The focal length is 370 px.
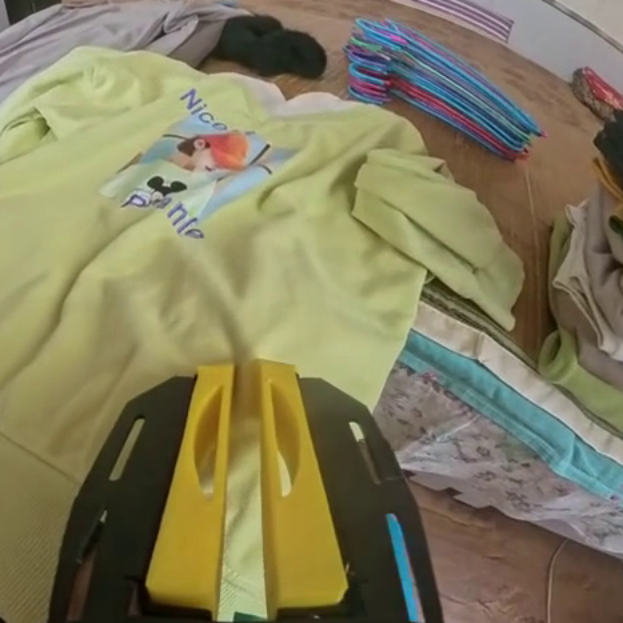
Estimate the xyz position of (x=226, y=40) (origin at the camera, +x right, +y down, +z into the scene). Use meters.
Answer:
(-0.170, -0.647, 0.753)

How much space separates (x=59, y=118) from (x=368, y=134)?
17.84 inches

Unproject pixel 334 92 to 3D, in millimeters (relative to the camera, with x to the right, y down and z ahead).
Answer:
(64, -481, 764)

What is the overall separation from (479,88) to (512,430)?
64.5cm

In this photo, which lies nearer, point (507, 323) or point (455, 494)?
point (507, 323)

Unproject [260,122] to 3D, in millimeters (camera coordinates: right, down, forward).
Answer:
(-67, -286, 527)

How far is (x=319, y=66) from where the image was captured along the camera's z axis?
0.772m

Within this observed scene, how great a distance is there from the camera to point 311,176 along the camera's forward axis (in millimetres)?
476

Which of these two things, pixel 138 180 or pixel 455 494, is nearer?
pixel 138 180

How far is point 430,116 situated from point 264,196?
60.0 cm

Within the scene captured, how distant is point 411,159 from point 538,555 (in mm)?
1268

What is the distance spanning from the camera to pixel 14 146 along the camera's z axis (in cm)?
39.9

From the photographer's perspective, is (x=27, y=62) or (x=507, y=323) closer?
(x=507, y=323)

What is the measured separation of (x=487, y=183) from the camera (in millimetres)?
692

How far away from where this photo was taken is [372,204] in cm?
45.0

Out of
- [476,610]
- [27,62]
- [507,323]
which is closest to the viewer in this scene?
[507,323]

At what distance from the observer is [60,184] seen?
13.82 inches

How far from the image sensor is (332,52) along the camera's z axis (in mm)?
958

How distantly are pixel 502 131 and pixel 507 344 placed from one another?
511 mm

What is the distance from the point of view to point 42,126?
0.424m

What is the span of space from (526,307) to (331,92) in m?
0.587

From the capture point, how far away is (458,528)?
0.964 m

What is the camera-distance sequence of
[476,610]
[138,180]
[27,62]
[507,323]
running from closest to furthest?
[138,180]
[507,323]
[27,62]
[476,610]
